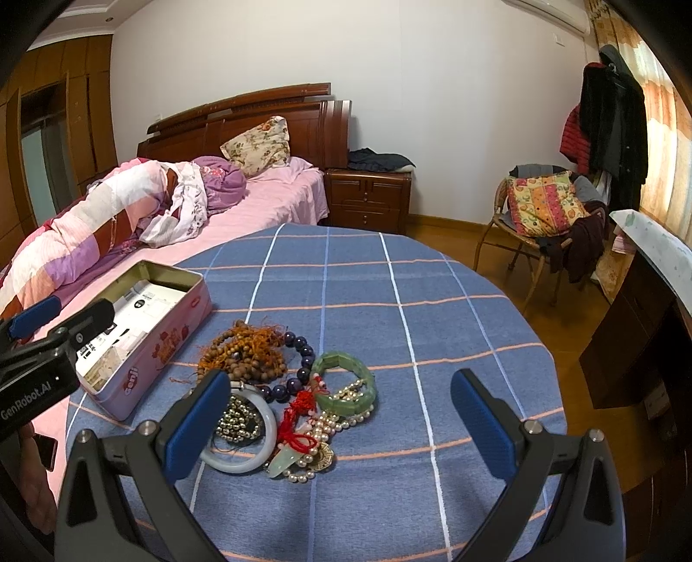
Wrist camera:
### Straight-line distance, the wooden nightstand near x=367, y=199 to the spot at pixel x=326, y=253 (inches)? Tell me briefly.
About 49.9 in.

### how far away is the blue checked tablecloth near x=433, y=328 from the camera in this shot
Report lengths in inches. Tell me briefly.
Looks like 11.0 in.

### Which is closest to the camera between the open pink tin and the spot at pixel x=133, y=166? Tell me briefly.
Going with the open pink tin.

